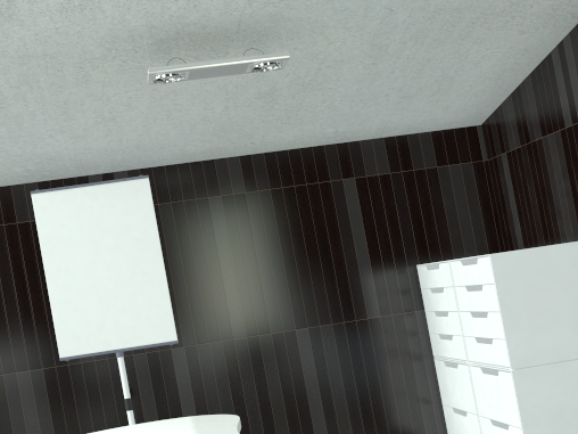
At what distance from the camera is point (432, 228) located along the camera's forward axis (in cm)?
635

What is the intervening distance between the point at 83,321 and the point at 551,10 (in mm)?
2939

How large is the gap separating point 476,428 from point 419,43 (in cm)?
219

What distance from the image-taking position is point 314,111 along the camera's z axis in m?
5.63

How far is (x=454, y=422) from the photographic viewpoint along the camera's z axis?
19.8 feet

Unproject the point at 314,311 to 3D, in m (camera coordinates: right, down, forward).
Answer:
(0.16, 0.58, 6.19)

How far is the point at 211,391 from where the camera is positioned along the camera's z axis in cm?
605

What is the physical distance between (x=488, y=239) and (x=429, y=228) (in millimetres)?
391

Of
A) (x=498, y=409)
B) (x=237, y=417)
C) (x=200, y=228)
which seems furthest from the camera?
(x=200, y=228)

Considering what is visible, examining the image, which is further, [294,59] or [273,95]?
[273,95]

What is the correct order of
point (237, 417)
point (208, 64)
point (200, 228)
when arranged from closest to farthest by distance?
point (237, 417)
point (208, 64)
point (200, 228)

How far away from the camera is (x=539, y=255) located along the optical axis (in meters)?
5.04

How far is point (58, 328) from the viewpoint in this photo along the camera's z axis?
5574 millimetres

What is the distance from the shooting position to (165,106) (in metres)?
5.14

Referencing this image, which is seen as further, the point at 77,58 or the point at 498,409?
the point at 498,409

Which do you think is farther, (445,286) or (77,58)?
(445,286)

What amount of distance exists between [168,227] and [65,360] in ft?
3.42

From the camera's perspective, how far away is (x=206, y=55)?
15.1 ft

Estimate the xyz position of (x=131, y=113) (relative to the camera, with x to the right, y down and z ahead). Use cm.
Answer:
(-80, -53, 515)

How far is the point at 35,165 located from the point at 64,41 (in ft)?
5.41

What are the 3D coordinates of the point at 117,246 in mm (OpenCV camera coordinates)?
(-961, 167, 5635)

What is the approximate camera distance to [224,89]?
506cm

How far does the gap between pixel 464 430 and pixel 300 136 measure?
1.98m
